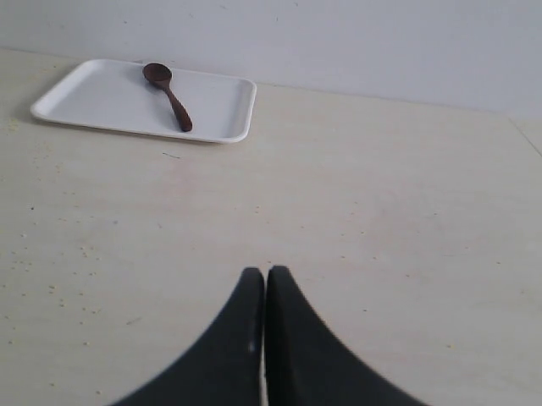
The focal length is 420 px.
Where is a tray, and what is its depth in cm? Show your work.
Pixel: (93, 101)
Endpoints: (54, 86), (252, 112)
Size in the image = sqrt((252 - 54)^2 + (112 - 86)^2) = 200 px
Real size ≈ 26.2 cm
Distance from the camera = focal length * real size / size in the image = 420 * 26.2 / 200 = 55.0 cm
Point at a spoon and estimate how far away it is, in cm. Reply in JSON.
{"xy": [167, 94], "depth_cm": 57.4}
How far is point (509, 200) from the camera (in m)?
0.480
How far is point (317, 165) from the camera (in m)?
0.493
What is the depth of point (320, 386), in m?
0.064
